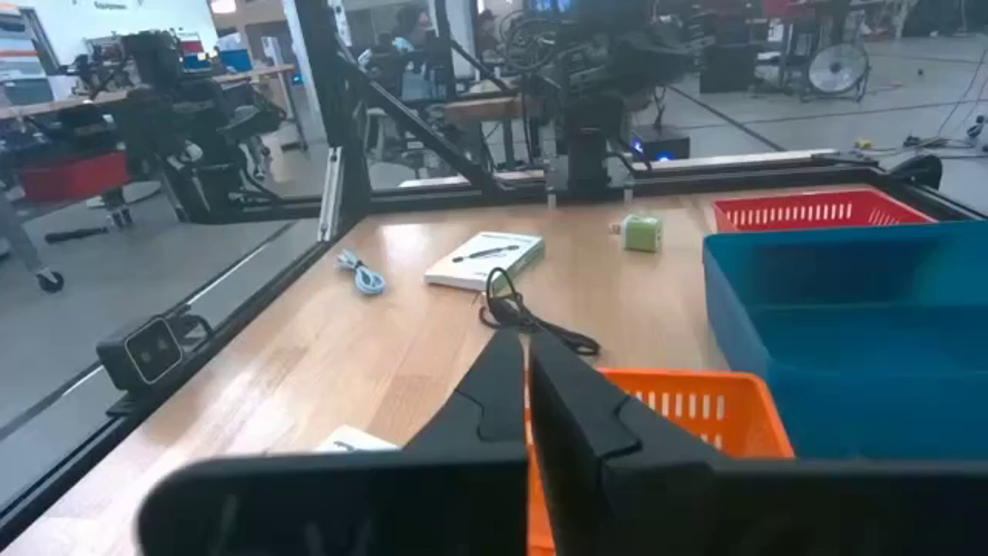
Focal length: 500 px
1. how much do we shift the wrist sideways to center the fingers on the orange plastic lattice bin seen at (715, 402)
106 millimeters to the right
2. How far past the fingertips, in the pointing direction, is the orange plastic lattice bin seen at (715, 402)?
128 millimeters
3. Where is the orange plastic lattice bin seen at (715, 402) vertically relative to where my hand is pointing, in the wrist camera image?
99 millimeters down
